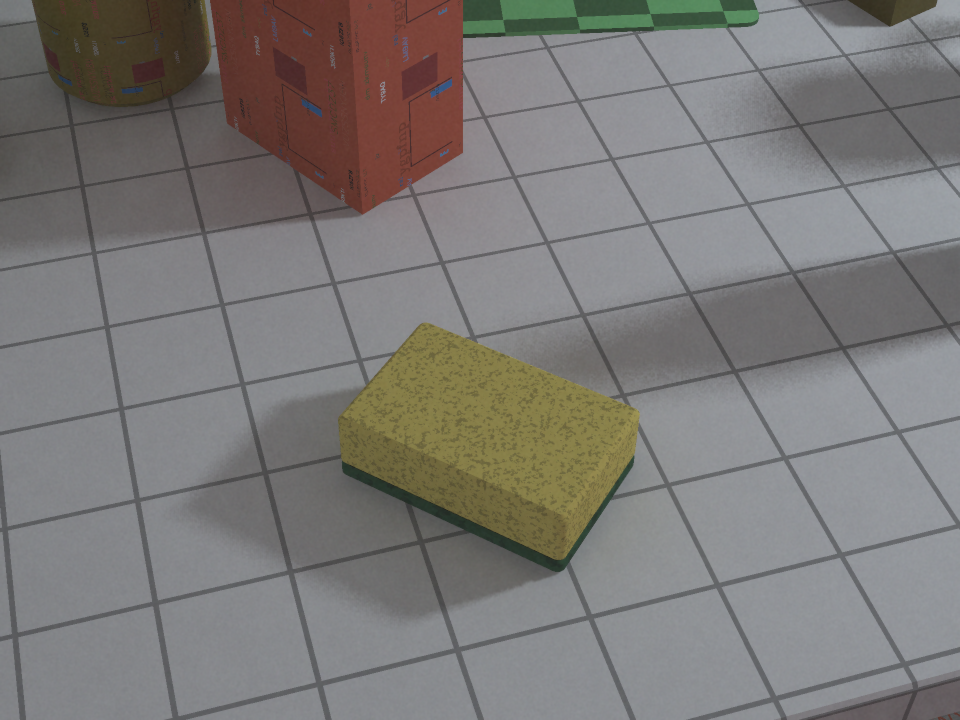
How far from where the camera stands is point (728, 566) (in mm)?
528

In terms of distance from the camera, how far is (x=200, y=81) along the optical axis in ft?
2.402

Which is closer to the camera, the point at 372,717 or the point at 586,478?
the point at 372,717

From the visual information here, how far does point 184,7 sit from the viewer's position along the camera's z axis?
69.4 centimetres

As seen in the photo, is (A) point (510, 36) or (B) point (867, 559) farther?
(A) point (510, 36)

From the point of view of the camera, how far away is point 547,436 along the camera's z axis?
53.0cm

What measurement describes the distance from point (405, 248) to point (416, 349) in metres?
0.098

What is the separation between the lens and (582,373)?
1.950ft

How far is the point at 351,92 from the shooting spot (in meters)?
0.616

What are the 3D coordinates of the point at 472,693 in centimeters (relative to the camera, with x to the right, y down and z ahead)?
(-0.2, 11.0, 49.1)

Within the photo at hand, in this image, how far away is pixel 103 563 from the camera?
52.7 centimetres

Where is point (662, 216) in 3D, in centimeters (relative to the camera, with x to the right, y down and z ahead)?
(8.1, -6.4, 66.3)

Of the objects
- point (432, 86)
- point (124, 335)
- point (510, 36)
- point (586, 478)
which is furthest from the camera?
point (510, 36)

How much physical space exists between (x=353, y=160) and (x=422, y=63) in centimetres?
5.1

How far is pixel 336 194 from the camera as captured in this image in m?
0.668

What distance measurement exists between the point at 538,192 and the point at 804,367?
0.495 feet

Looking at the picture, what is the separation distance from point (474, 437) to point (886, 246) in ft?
0.752

